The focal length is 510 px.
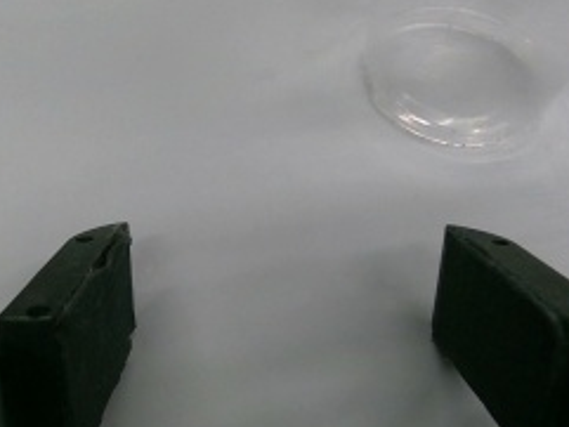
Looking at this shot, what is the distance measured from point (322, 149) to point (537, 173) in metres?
0.09

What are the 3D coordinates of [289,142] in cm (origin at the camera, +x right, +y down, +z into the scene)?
(0.1, -2.7, 19.4)

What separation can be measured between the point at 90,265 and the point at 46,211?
93 millimetres

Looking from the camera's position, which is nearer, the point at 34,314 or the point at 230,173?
the point at 34,314

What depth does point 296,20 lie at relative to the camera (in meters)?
0.24

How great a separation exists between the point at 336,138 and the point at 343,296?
65mm

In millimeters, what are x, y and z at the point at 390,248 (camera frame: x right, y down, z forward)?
(36, 12, 178)

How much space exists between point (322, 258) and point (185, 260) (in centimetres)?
4.5

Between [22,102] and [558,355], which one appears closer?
[558,355]

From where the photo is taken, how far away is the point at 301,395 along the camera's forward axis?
0.479ft

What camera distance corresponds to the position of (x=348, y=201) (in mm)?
185

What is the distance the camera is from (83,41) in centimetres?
21.0

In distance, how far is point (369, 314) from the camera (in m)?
0.16

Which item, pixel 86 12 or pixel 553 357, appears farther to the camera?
pixel 86 12

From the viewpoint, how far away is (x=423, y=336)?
162 millimetres

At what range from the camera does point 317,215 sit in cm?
18.0

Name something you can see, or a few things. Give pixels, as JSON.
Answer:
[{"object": "cup", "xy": [454, 79]}]

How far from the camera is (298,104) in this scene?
205mm
